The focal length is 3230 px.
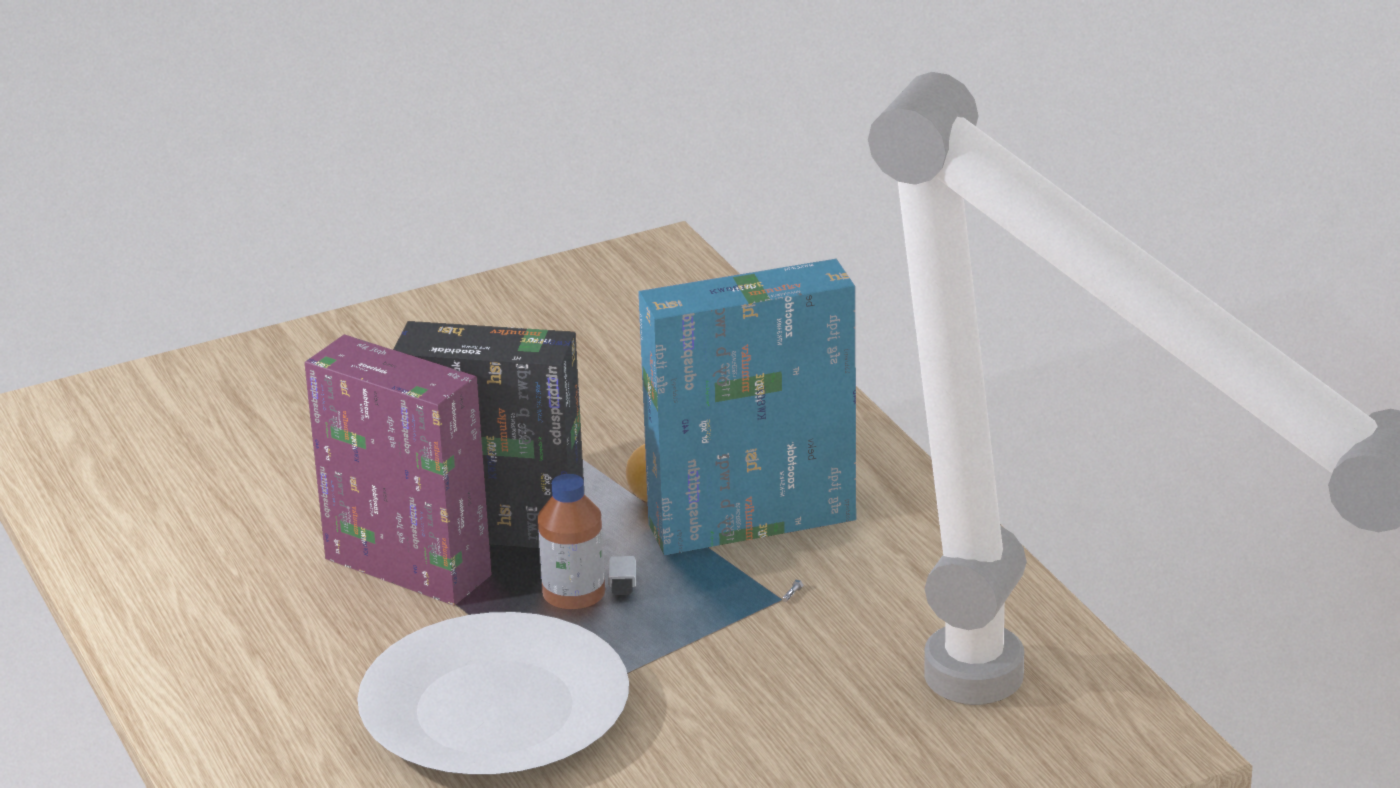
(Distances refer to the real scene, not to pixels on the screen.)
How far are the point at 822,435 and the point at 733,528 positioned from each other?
5.02 inches

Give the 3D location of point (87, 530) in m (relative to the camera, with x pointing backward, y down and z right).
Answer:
(-3.206, 0.136, -0.609)

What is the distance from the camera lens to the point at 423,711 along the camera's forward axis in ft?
9.596

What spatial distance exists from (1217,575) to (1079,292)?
76.6cm

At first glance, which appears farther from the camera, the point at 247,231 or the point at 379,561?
the point at 247,231

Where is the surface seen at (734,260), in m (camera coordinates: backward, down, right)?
(-4.989, -0.206, 0.053)

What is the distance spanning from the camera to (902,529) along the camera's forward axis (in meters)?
3.166

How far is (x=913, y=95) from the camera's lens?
266.6 cm

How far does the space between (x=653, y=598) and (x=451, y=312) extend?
608 millimetres

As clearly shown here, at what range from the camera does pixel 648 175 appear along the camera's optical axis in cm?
524.2

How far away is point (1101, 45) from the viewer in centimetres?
561.5

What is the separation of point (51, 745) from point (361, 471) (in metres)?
1.099

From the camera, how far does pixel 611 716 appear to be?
9.457 feet

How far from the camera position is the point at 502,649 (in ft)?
9.832

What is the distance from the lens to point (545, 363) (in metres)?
3.041

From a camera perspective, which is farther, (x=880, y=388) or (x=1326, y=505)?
(x=880, y=388)

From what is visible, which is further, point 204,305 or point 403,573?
point 204,305
